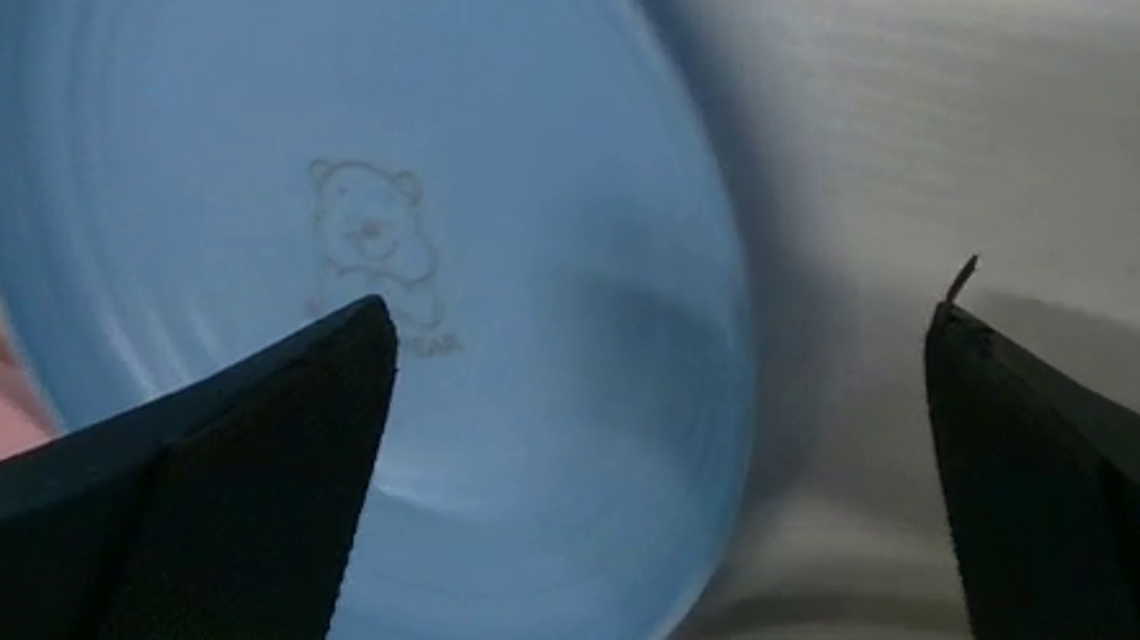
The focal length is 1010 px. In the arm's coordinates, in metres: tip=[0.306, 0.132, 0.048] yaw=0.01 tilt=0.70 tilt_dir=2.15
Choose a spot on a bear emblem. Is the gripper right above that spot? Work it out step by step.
Bear emblem: at (375, 246)
Spot straight below the gripper: (720, 271)
Gap right in the picture ≈ -0.085 m
Gap up in the picture ≈ -0.013 m (as if seen from straight overhead; perspective puts the point's pixel above the landing spot)
Picture right, in the arm's axes = (cos(yaw), sin(yaw)) = (cos(0.01), sin(0.01)) = (1.000, 0.010)
Picture up, in the arm's axes = (-sin(yaw), cos(yaw)) = (-0.010, 1.000)
Move = gap right · picture right + gap up · picture up = -0.085 · (1.000, 0.010) + (-0.013) · (-0.010, 1.000) = (-0.085, -0.014) m
New position = tip + move = (0.306, 0.132) + (-0.085, -0.014) = (0.221, 0.118) m
Distance to move = √((-0.085)² + (-0.014)²) = 0.086 m
Lined up (within 0.02 m)? 0.086 ≥ 0.02, so no
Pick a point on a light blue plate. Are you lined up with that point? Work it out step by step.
Light blue plate: at (295, 55)
Spot straight below the gripper: (720, 271)
Gap right in the picture ≈ -0.100 m
Gap up in the picture ≈ 0.027 m
Picture right, in the arm's axes = (cos(yaw), sin(yaw)) = (cos(0.01), sin(0.01)) = (1.000, 0.010)
Picture up, in the arm's axes = (-sin(yaw), cos(yaw)) = (-0.010, 1.000)
Move = gap right · picture right + gap up · picture up = -0.100 · (1.000, 0.010) + 0.027 · (-0.010, 1.000) = (-0.100, 0.026) m
New position = tip + move = (0.306, 0.132) + (-0.100, 0.026) = (0.206, 0.158) m
Distance to move = √((-0.100)² + 0.026²) = 0.103 m
Lined up (within 0.02 m)? 0.103 ≥ 0.02, so no
